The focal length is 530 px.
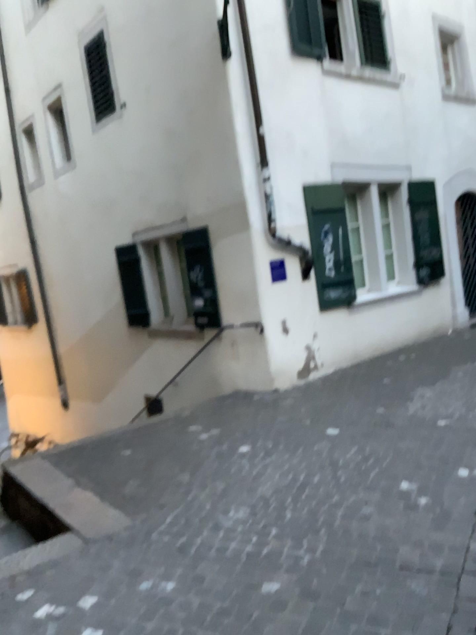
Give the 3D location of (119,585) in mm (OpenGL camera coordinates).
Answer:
(-613, -1429, -2781)

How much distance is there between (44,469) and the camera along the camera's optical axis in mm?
4973

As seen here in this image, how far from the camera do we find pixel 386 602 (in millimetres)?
2398

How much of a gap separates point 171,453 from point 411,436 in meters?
2.13

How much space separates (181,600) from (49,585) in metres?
0.81

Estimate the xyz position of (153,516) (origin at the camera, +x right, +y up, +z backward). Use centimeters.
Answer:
(-56, -139, -363)

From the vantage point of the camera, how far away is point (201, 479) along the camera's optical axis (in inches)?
164

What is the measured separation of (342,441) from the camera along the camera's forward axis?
462 centimetres

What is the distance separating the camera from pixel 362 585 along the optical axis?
2543 mm

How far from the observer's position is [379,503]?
3.42 meters

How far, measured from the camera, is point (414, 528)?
3.07m

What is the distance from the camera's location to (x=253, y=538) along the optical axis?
123 inches

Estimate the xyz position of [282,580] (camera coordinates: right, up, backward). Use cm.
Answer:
(23, -134, -265)

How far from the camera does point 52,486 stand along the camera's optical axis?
4.49 metres
